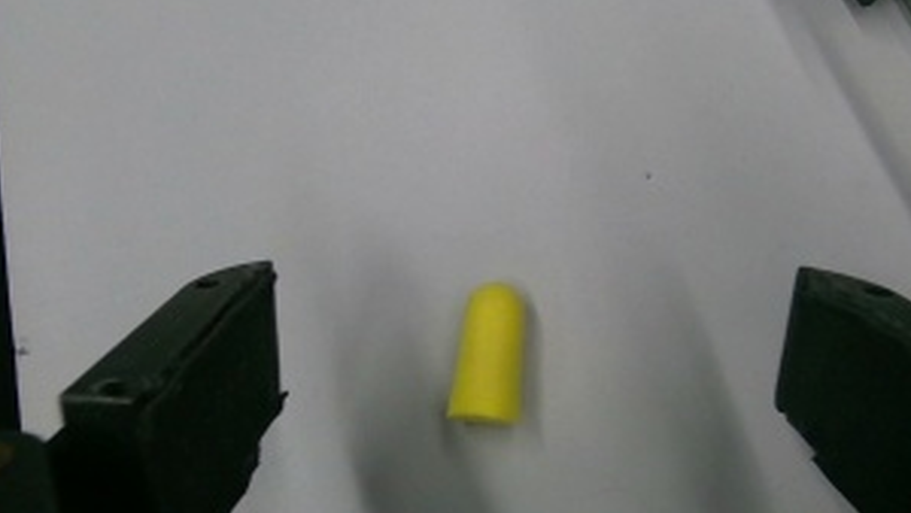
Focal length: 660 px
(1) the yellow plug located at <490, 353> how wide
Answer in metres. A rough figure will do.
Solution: 0.01 m
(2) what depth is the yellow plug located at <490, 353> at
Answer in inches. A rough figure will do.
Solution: 4 in
